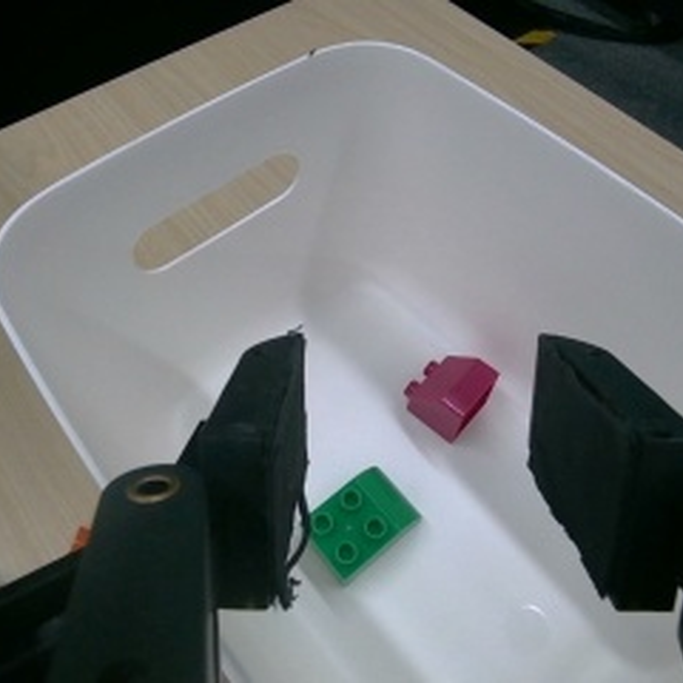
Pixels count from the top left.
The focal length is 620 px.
The span of the green brick seen at (365, 516) from edge to edge is 1.7 inches.
